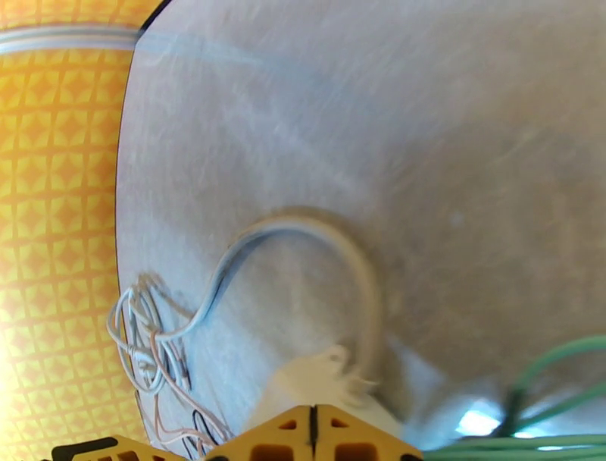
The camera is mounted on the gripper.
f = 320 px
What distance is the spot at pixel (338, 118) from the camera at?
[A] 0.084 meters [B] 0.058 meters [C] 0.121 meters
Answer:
C
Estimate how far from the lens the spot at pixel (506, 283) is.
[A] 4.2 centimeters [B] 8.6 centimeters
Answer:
B
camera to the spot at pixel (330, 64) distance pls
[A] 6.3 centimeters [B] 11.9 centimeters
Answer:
B
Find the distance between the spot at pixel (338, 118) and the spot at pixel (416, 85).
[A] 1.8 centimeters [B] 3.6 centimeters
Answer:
B
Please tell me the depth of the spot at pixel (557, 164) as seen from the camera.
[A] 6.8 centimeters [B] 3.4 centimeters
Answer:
A
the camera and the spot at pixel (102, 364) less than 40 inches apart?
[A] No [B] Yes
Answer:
B
